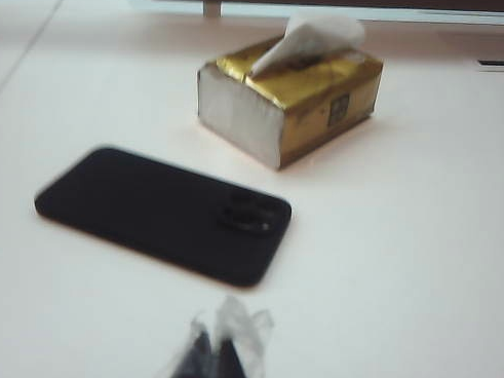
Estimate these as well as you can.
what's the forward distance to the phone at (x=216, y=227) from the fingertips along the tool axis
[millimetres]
181 mm.
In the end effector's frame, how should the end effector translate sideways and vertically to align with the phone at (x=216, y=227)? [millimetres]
Left 20 mm, down 102 mm.
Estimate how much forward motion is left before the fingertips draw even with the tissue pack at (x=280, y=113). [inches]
9.9 in.
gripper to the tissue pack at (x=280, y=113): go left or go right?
Right.
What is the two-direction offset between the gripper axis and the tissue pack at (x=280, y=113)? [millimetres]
Right 23 mm, down 51 mm.
